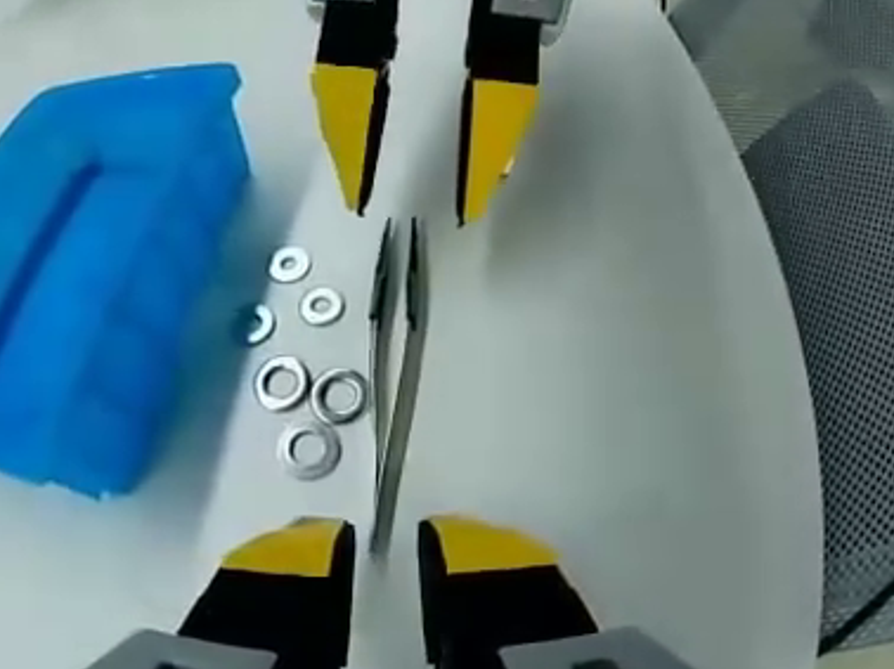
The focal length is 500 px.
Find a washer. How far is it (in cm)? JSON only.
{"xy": [303, 469], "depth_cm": 14.4}
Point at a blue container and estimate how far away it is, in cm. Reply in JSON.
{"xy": [29, 339], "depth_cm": 17.3}
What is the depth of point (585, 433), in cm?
14.5
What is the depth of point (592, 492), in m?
0.14
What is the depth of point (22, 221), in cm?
19.2
